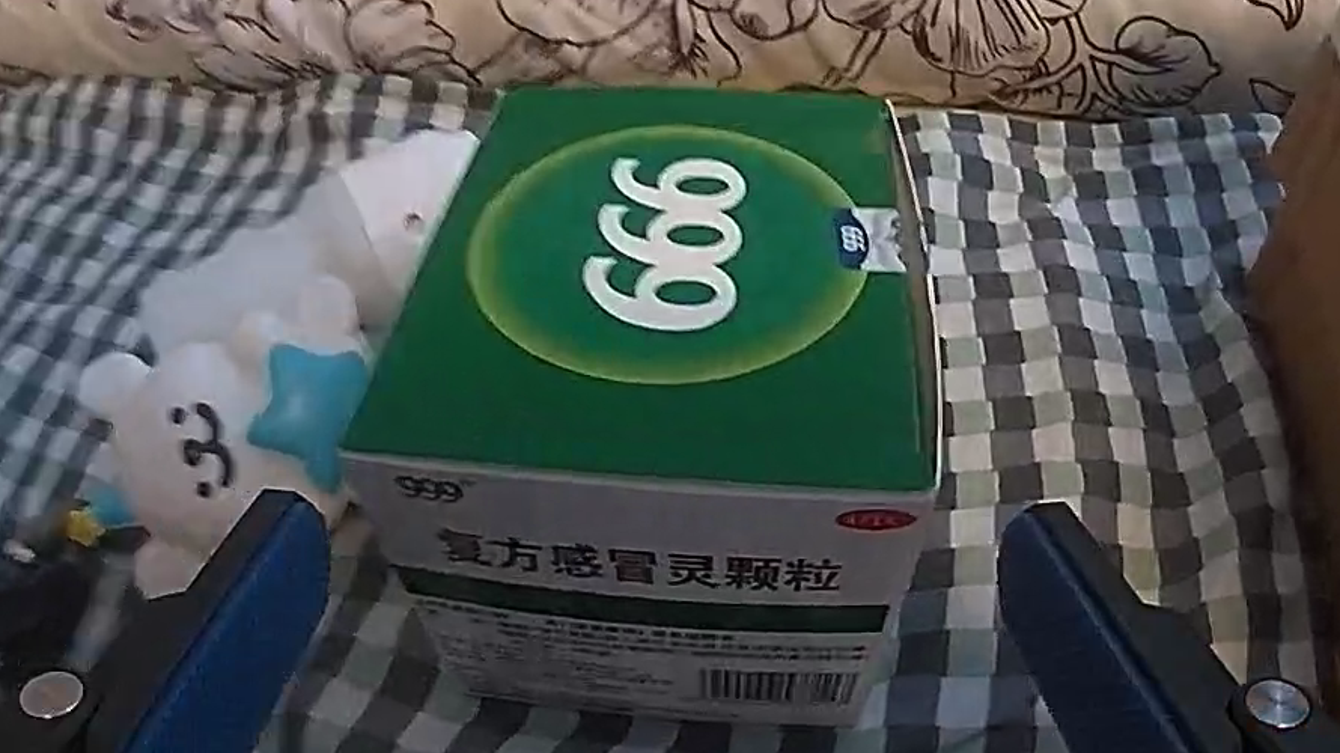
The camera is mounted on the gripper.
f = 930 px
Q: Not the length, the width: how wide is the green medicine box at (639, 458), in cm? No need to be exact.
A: 7 centimeters
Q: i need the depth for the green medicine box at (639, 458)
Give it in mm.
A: 110 millimeters
